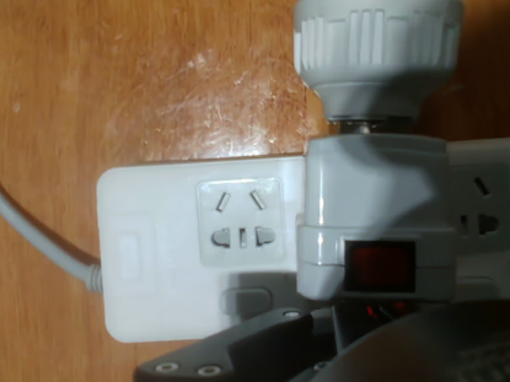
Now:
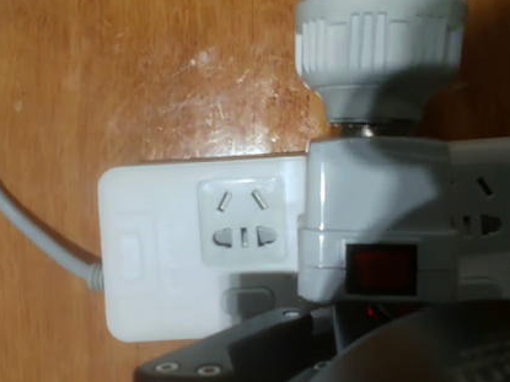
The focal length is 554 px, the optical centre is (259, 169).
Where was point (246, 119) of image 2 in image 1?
[244, 121]
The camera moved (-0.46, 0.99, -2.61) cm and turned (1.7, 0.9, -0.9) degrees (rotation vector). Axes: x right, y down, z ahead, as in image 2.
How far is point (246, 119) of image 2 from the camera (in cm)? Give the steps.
Same point in image 1: (244, 121)
Lens distortion: small
Corrected for the turn = (244, 121) rotated by (-1.7, -0.9, 0.9) degrees = (236, 137)
Parallax in y = 137 − 119 = 18 px
Pixels from centre = 137 − 169 = -32 px
Depth = (focal length × move down − pixels from centre × move ahead) / parallax = (554 × 0.99 − (-32) × (-2.61)) / 18 = (548.46 − 83.52) / 18 = 464.94 / 18 = 25.8 cm
